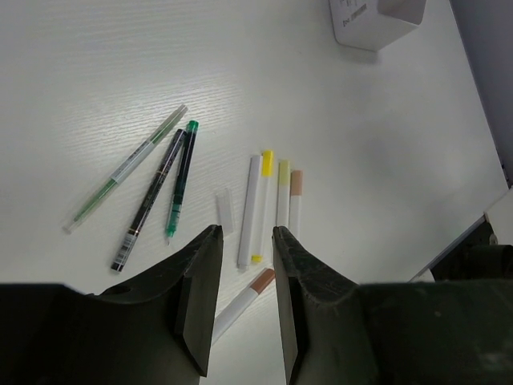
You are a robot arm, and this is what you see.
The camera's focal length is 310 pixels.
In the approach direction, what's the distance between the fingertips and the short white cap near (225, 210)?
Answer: 11.0 cm.
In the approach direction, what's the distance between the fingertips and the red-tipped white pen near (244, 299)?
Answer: 3.7 cm.
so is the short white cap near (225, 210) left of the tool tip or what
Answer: Yes.
